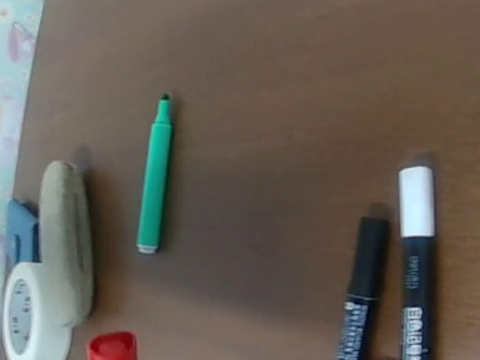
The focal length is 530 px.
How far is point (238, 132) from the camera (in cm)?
34.2
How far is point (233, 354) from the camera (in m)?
0.323
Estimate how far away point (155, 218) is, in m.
0.393
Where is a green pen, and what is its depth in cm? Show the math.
Position in the image: (155, 173)
Edges: (147, 252), (165, 94)
Size in pixels = √((165 − 147)² + (252 − 94)²) = 159 px
True size ≈ 12.2 cm
Depth = focal length × true size / size in pixels = 530 × 12.2 / 159 = 40.7 cm
